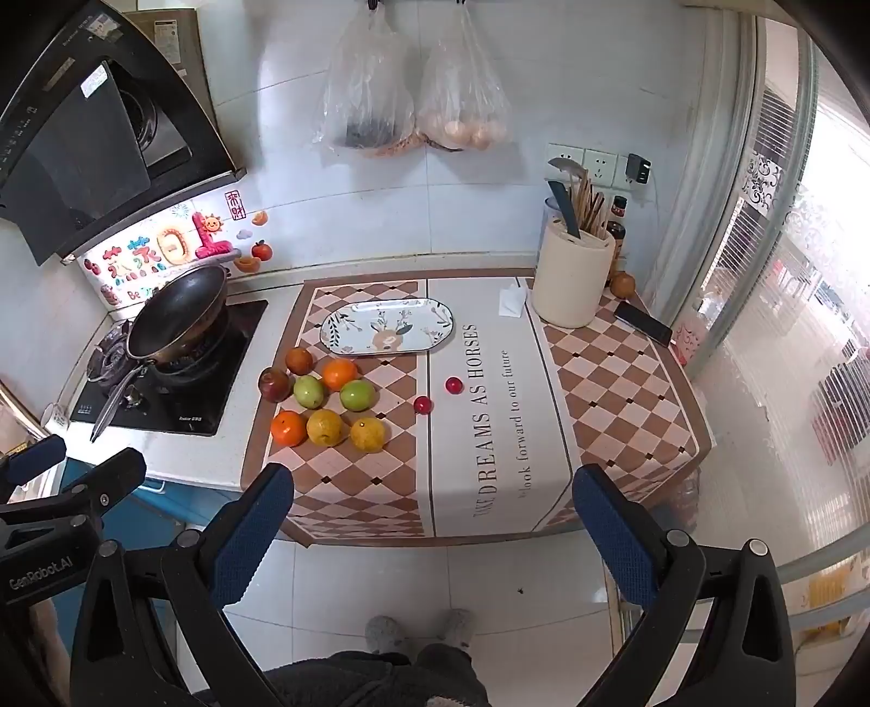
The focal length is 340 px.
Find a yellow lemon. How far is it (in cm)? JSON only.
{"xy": [367, 433], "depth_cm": 51.1}
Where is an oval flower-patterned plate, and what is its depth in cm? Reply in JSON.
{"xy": [381, 325], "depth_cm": 72.4}
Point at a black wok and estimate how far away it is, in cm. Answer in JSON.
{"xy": [173, 320], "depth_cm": 68.9}
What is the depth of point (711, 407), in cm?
64.7
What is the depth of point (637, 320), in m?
0.71
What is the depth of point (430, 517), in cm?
57.6
